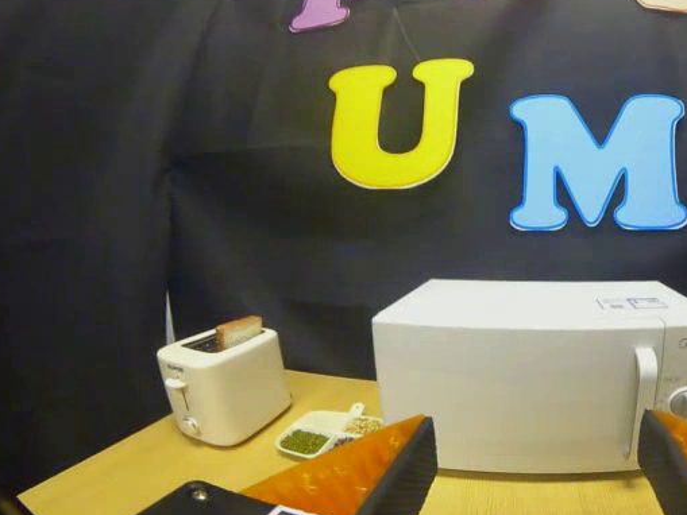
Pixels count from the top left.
Give the depth of the small white dish at pixel (317, 436) relative to the camera.
Options: 609 mm | 149 mm | 301 mm
609 mm
camera to the round knob at pixel (686, 402) longer than camera to the white toaster at pixel (223, 384)?
Options: Yes | No
No
Compute the depth of the point at (491, 256) in camera coordinates.
Options: 1942 mm | 496 mm | 782 mm | 1232 mm
782 mm
What is the true 3D distance from the point at (238, 188) to the round knob at pixel (686, 402)?
Options: 943 mm | 1571 mm | 2616 mm | 4358 mm
943 mm
From the viewpoint of this shot, is the point at (420, 270) under 500 mm away?
Options: No | Yes
No
How far is the point at (240, 281) from where the picture was taken?
Options: 988 mm | 3264 mm | 544 mm | 1796 mm
988 mm
What is the distance between the camera and the point at (555, 405)?
Options: 414 mm | 625 mm
414 mm
Which sits further from the lens, the point at (238, 188) or the point at (491, 380)?
Options: the point at (491, 380) | the point at (238, 188)
the point at (238, 188)
